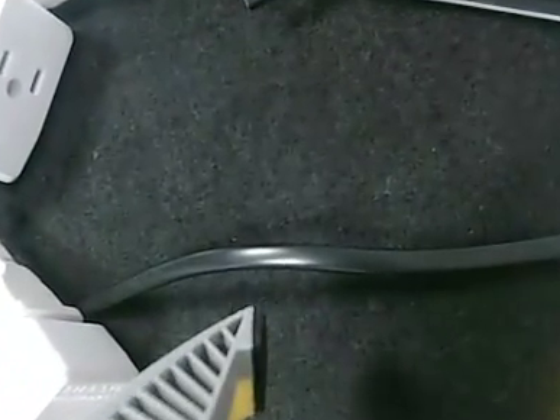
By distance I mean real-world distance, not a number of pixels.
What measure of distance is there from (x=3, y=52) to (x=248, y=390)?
0.12 metres

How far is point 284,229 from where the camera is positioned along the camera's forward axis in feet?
0.54

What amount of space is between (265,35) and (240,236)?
0.06m

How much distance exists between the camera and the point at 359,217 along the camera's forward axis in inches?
6.17

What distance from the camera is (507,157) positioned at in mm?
146

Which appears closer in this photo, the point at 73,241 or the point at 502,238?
the point at 502,238

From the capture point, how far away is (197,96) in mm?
184

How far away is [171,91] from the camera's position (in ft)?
0.62

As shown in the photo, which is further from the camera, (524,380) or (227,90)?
(227,90)

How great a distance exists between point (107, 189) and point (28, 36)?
4.8cm

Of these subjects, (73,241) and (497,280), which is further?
(73,241)

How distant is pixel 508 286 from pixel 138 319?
0.10m

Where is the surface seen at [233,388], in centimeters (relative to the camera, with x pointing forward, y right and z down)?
(11.0, -0.8, 3.0)

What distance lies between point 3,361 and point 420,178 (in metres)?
0.11

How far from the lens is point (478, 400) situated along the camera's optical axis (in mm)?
136

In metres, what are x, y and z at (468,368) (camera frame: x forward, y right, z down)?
(0.139, 0.041, 0.034)

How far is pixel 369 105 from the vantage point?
0.534 feet

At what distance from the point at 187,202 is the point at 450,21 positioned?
81mm

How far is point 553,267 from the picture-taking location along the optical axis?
13.7 centimetres

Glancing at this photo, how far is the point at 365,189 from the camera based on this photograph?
158mm

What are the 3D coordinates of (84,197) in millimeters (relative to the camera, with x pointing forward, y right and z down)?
(191, -56, -3)
